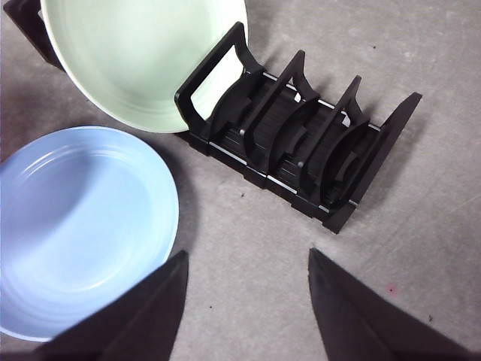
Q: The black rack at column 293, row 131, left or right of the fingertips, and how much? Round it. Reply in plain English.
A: Centering the tool tip on the black rack at column 293, row 131 calls for a sideways translation of 5 cm to the right.
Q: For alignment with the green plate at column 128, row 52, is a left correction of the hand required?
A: Yes.
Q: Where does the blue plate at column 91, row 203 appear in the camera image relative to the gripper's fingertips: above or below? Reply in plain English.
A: The blue plate at column 91, row 203 appears above the gripper's fingertips in the camera image.
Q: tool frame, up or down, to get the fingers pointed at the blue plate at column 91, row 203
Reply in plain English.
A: In the gripper's own frame, the vertical direction toward the blue plate at column 91, row 203 is down.
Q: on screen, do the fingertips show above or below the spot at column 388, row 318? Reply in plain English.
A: In the photo, the fingertips are above the spot at column 388, row 318.
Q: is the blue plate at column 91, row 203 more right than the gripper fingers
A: No.
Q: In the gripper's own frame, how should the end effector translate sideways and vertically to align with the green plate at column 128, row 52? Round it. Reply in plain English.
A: The sideways and vertical offset from the gripper's axis to the green plate at column 128, row 52 is 11 cm to the left and 7 cm up.
